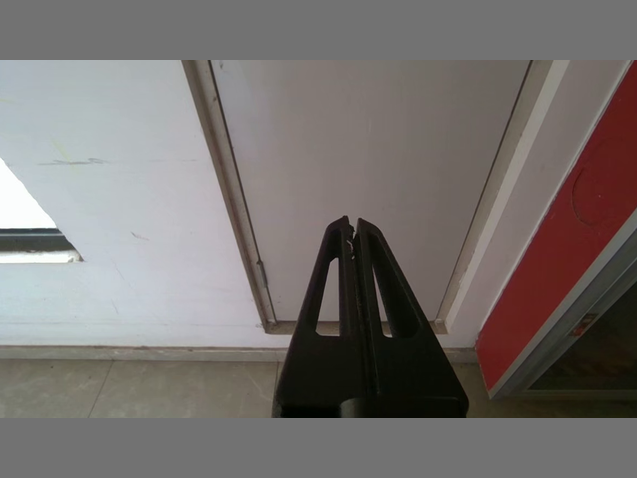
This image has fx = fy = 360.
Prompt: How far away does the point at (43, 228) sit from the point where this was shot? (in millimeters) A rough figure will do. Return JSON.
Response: {"answer_mm": 908}

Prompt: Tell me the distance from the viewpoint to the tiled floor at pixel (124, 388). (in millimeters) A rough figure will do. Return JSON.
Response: {"answer_mm": 1193}

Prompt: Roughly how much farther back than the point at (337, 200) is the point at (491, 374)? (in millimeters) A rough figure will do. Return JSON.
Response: {"answer_mm": 200}

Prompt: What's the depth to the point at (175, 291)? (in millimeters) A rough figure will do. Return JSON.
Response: {"answer_mm": 964}

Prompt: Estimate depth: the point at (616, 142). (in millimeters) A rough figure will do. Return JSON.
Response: {"answer_mm": 534}

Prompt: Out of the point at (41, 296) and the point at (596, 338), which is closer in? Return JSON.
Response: {"answer": "point at (596, 338)"}

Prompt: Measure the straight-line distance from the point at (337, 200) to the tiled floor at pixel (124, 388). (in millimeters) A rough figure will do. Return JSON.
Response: {"answer_mm": 1013}

